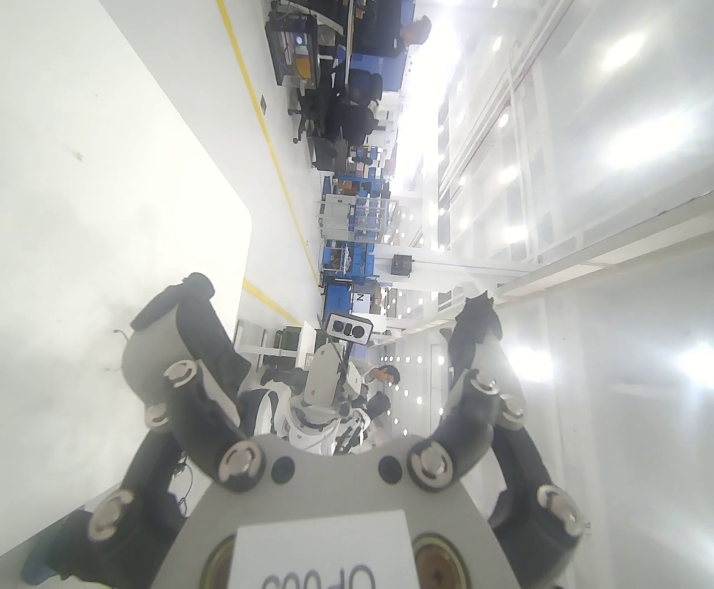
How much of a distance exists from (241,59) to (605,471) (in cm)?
512.9

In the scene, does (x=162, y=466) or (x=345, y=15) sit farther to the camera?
(x=345, y=15)

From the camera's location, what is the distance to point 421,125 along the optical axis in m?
6.178

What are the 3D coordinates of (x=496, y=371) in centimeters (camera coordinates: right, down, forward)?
(5.6, 2.9, 9.1)

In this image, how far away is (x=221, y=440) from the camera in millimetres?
70

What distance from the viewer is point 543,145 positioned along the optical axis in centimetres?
389.6

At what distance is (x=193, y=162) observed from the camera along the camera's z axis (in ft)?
1.474

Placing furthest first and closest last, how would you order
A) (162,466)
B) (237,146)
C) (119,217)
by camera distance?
(237,146) → (119,217) → (162,466)

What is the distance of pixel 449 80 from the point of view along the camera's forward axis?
581.4cm

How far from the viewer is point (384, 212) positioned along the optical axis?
5.880 m

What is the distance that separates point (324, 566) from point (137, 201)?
17.51 inches

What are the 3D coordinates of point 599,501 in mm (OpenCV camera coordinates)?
(2778, 2263, 2698)

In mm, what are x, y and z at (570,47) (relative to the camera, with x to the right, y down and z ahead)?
(3230, -3483, 3529)

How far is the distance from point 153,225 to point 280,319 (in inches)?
121.74

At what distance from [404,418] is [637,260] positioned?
616.7 centimetres

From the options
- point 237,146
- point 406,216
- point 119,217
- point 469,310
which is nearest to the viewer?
point 469,310

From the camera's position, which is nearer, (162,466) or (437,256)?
(162,466)

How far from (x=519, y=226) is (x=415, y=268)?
1.942 m

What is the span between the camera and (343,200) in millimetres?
5638

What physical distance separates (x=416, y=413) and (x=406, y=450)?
7651 millimetres

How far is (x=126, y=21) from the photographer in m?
0.996

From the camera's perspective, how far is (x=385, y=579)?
0.157 feet
